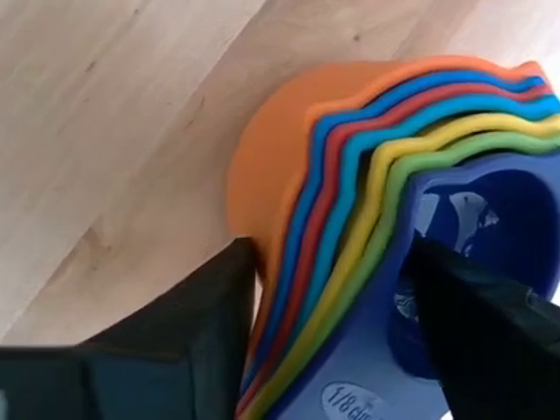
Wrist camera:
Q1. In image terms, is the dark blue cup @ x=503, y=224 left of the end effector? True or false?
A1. False.

